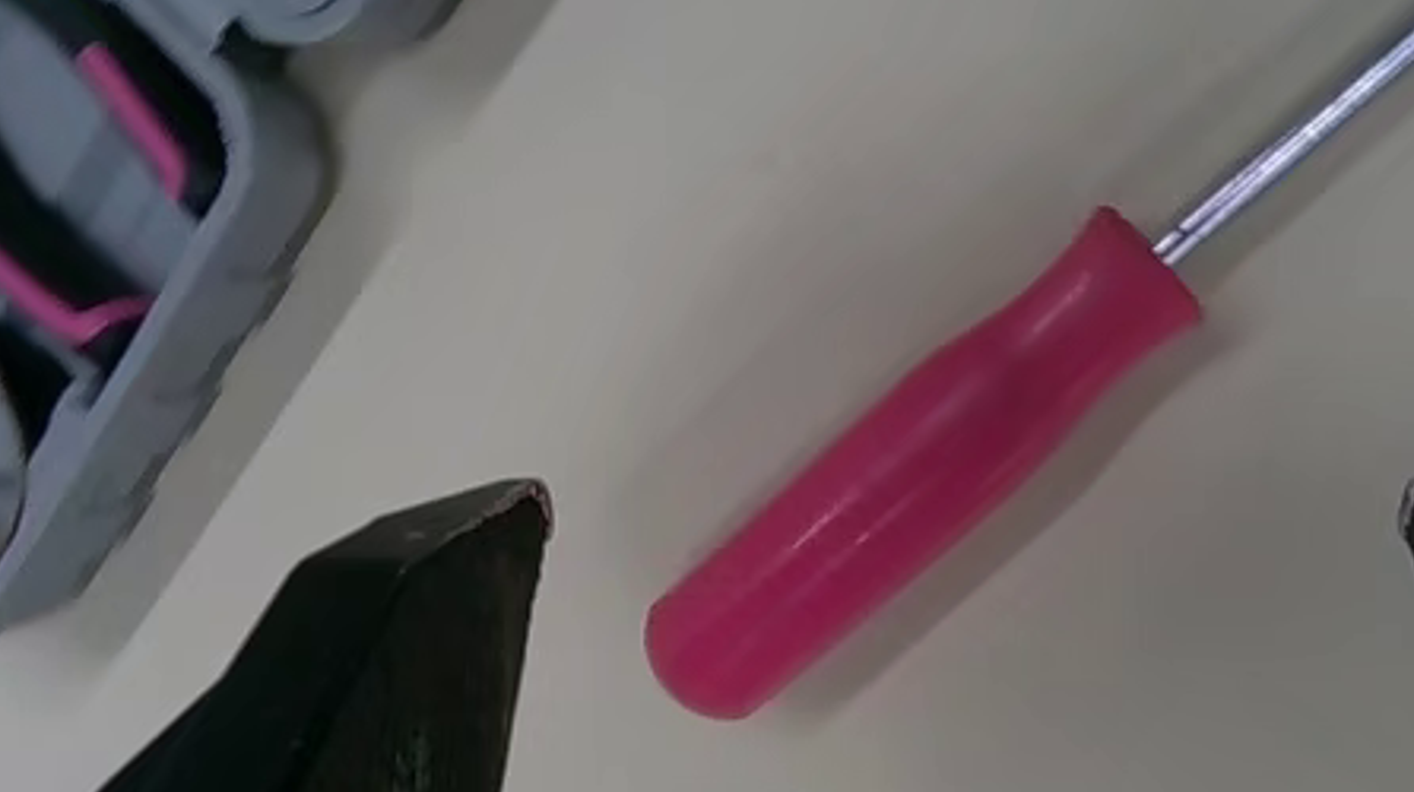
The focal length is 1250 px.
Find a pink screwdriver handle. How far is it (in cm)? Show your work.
Location: (965, 429)
Opposite edges: (673, 695), (1156, 255)
Size in pixels = √((1156 - 673)² + (695 - 255)²) = 653 px
True size ≈ 8.7 cm
Depth = focal length · true size / size in pixels = 1250 · 8.7 / 653 = 16.7 cm
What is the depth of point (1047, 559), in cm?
16.9
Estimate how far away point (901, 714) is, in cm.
17.7
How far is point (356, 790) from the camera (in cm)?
6.3
